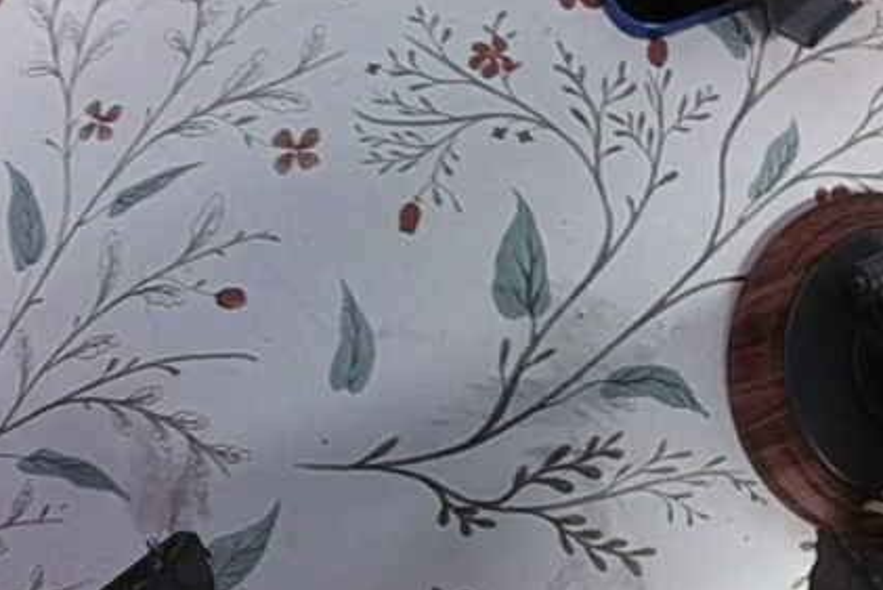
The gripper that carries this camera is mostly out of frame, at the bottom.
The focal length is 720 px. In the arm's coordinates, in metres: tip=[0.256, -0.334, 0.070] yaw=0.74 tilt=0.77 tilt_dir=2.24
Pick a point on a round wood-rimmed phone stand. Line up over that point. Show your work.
Round wood-rimmed phone stand: at (821, 406)
Where the gripper would land: (492, 530)
Offset right in the image ≈ 0.077 m
Offset up in the image ≈ 0.027 m
Image right, in the arm's axes = (cos(yaw), sin(yaw)) = (cos(0.74), sin(0.74)) = (0.738, 0.674)
Image up, in the arm's axes = (-sin(yaw), cos(yaw)) = (-0.674, 0.738)
Move = offset right × image right + offset up × image up = 0.077 × (0.738, 0.674) + 0.027 × (-0.674, 0.738) = (0.039, 0.072) m
New position = tip + move = (0.256, -0.334) + (0.039, 0.072) = (0.295, -0.262) m
Length of the move = √(0.039² + 0.072²) = 0.082 m
Already lined up (within 0.02 m)? 0.082 ≥ 0.02, so no
